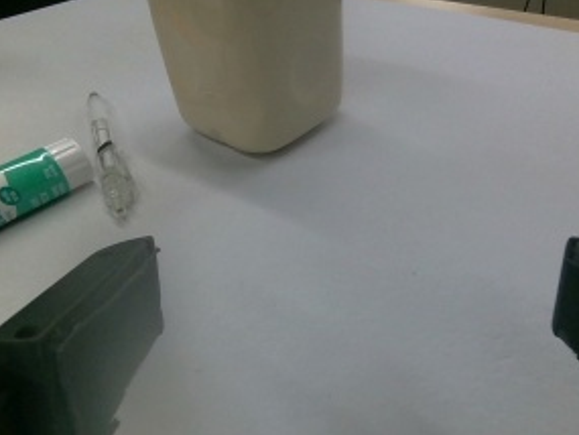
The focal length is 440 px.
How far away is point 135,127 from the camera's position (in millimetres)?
287

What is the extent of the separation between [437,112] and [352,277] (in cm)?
14.4

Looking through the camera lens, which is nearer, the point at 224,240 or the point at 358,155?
the point at 224,240

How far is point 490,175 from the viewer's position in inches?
8.49

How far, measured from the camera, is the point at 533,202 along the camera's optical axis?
0.650 feet

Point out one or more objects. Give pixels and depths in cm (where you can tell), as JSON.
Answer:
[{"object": "beige square cup", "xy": [246, 57], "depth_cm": 20.4}, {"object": "clear pen", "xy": [106, 153]}]

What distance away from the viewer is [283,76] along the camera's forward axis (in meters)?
0.217

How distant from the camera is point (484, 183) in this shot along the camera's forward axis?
21.2 cm

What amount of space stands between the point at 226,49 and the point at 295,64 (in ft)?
0.116

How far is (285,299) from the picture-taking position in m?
0.170

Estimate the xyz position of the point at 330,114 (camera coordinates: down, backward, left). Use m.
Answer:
(-0.060, -0.258, -0.024)

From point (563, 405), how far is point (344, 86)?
0.236 metres

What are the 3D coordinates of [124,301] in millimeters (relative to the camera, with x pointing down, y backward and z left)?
(14, -73, 27)

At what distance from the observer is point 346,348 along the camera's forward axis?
0.496ft

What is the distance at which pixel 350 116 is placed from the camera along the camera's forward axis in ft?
0.894

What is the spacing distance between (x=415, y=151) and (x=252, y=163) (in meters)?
0.089

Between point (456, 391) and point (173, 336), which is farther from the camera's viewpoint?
point (173, 336)

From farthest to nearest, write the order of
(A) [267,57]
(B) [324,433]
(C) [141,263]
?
(A) [267,57] → (B) [324,433] → (C) [141,263]
